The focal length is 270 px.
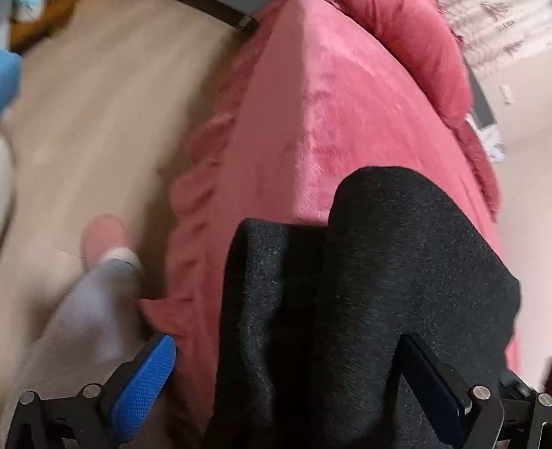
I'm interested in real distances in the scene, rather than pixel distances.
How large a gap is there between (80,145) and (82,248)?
0.889 ft

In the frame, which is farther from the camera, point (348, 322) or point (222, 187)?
point (222, 187)

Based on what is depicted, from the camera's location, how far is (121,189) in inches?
21.79

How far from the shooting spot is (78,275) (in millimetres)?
427

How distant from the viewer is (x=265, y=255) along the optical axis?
10.4 cm

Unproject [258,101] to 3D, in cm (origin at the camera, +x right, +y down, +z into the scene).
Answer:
(-2.3, -15.9, 31.7)

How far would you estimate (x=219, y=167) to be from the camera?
31.7 centimetres

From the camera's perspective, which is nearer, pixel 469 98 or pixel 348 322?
pixel 348 322

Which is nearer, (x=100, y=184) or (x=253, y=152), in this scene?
(x=253, y=152)

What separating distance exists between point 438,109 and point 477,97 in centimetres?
114.4

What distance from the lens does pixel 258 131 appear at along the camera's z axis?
27.1 centimetres

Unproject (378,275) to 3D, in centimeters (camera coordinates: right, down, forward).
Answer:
(4.0, 2.0, 9.7)

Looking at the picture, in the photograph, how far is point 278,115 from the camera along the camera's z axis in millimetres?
255

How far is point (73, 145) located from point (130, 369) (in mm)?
681

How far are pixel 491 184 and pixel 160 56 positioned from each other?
1.791 m

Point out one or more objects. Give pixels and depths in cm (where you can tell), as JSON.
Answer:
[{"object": "wooden floor", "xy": [92, 126], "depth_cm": 54.7}, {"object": "large black woolly garment", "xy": [374, 299], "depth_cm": 9.2}, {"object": "pink pillow", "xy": [409, 31]}, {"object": "pink plush cover", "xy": [331, 104]}]

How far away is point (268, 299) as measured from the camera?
98 mm

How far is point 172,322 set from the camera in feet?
0.824
